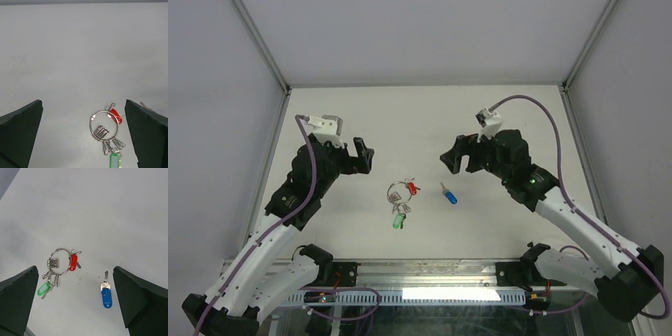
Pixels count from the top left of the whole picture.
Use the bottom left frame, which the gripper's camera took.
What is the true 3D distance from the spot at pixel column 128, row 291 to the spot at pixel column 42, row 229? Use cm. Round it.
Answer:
43cm
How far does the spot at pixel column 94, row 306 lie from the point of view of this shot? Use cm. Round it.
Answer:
34cm
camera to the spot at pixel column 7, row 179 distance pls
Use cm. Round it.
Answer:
67cm
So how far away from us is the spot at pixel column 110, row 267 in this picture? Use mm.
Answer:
359mm
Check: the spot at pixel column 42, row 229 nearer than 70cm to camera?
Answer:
Yes
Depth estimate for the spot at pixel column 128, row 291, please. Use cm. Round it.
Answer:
11cm
